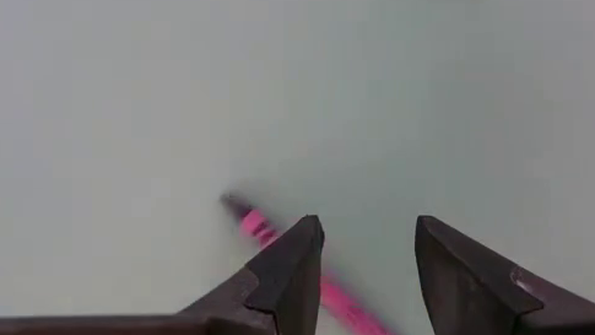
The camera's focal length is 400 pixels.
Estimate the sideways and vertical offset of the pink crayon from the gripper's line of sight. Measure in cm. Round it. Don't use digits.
Left: one centimetre / down: five centimetres.
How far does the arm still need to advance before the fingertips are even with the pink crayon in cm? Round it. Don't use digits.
Four centimetres.
